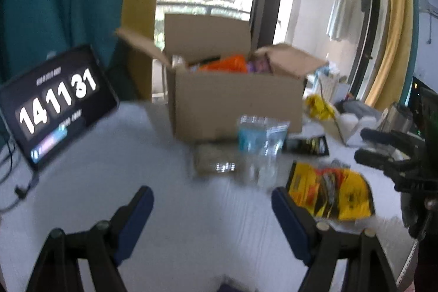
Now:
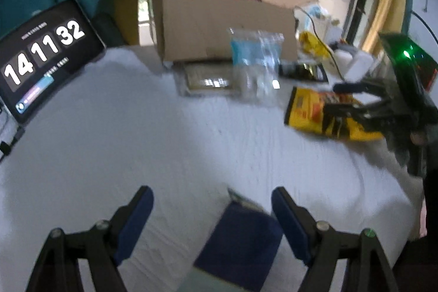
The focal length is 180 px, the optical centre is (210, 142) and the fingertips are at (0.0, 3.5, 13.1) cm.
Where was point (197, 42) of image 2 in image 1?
[207, 123]
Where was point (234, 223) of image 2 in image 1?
out of view
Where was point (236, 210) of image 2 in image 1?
[227, 290]
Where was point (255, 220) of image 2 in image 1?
out of view
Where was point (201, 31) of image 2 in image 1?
[211, 112]
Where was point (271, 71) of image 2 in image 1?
[273, 160]
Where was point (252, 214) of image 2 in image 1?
out of view
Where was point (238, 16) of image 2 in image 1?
[248, 94]
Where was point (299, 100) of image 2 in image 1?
[297, 180]
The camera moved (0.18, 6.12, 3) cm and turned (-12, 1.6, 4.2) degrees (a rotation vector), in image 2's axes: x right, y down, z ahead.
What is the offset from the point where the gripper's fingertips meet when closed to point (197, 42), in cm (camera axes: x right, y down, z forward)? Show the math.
Match in image 1: (207, 123)
Lens distortion: too large to triangulate
Depth by eye: about 23.8 cm
Right of the camera: about -2.0 cm
Down from the camera: about -14.9 cm
Offset = (right, down, depth) - fingertips = (-2.0, -14.9, 23.8) - (0.0, 3.5, 13.1) = (-2.0, -18.4, 10.7) cm
Between the fingers? no
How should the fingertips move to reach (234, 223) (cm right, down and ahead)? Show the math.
Match in image 1: out of view, so can't triangulate
Depth by eye: about 12.0 cm
Right of the camera: about 1.7 cm
Down from the camera: about 5.9 cm
Offset = (right, down, depth) - fingertips = (1.7, 5.9, 12.0) - (0.0, 3.5, 13.1) = (1.7, 2.4, -1.1) cm
Between the fingers? no
